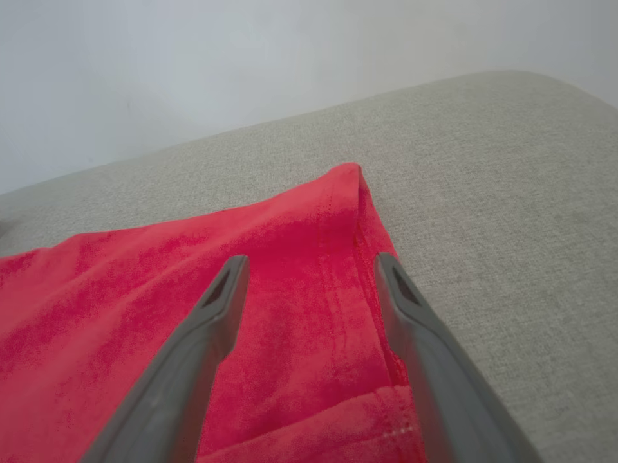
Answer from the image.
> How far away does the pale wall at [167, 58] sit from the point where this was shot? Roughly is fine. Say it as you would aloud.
Four hundred forty-three millimetres.
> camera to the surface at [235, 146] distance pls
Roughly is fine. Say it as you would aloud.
Two hundred eighty-two millimetres.
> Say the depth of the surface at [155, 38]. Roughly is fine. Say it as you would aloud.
Four hundred twenty-three millimetres.
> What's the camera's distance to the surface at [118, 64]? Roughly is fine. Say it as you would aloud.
Four hundred forty-eight millimetres.
